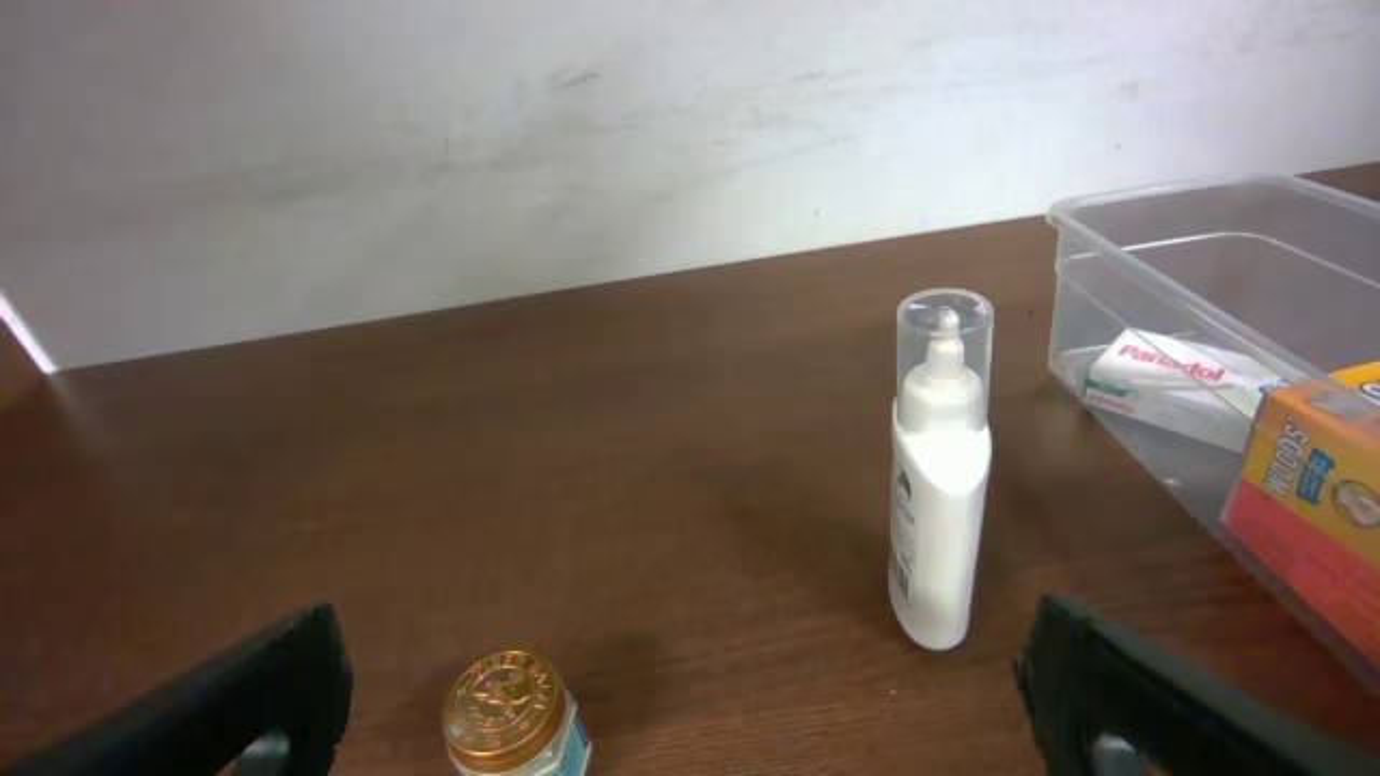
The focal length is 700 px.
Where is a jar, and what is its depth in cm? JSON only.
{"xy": [509, 714], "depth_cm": 22.5}
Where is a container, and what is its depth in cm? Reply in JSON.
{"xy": [1219, 268], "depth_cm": 40.5}
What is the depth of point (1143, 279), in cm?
30.9
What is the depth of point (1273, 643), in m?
0.26
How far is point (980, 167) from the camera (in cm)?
59.9
